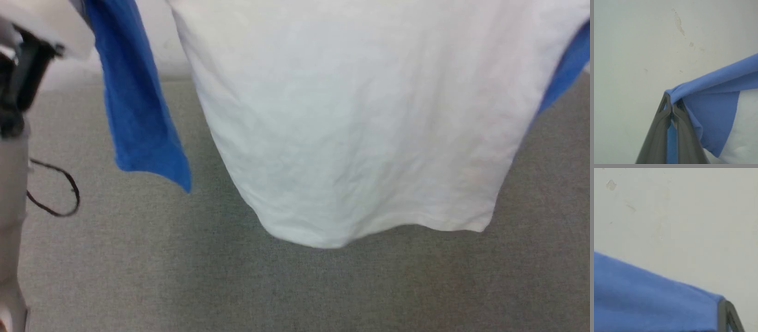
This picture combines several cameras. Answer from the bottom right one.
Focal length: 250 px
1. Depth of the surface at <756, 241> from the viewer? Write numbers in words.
Four hundred forty millimetres
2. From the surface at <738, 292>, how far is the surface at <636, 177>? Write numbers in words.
Two hundred seventy-seven millimetres
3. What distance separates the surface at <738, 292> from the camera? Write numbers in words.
Four hundred fifty millimetres
